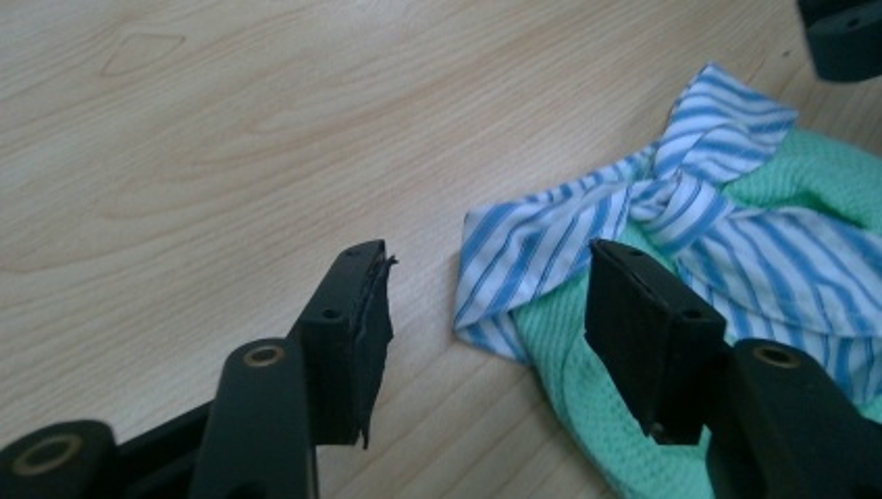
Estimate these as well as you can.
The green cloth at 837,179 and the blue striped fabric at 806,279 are 0.048 meters apart.
